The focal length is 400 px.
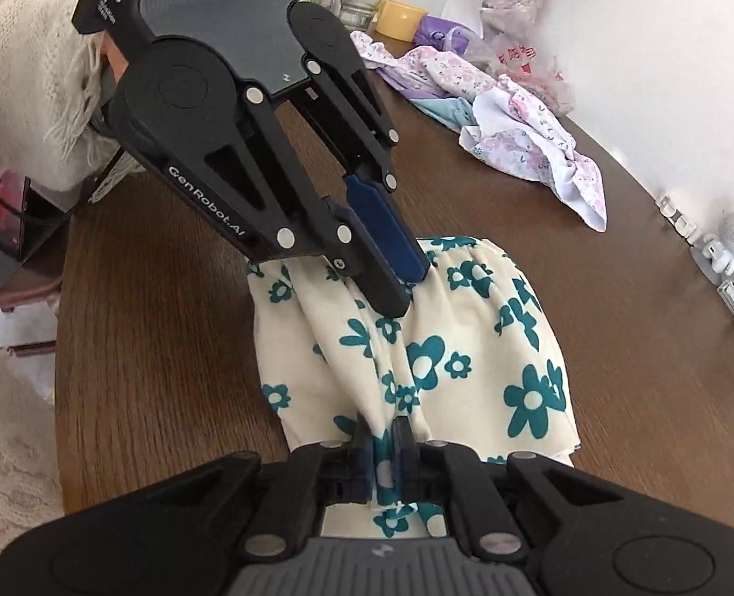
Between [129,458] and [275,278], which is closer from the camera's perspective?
[129,458]

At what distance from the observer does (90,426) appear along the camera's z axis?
0.138 m

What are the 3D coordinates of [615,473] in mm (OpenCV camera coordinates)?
(148, 102, 188)

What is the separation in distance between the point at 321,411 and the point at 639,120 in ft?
2.509

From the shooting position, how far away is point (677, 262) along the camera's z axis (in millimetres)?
419

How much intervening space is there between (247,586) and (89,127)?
21.9 centimetres

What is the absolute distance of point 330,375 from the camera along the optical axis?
6.46 inches

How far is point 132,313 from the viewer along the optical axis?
17.8 centimetres

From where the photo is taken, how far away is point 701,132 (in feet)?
1.500

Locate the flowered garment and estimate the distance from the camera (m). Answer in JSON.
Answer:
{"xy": [438, 354], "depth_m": 0.173}

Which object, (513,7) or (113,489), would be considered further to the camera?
(513,7)

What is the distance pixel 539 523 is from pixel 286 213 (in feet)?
0.402

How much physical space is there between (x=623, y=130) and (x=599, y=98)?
0.284 feet

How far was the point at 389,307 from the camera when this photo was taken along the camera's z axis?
17.4cm

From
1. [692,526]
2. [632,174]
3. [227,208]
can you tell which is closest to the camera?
[692,526]

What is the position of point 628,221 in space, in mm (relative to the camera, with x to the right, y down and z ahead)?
(335, -105, 433)

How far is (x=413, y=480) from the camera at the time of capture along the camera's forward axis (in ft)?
0.311

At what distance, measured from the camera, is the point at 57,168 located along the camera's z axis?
16.4 centimetres
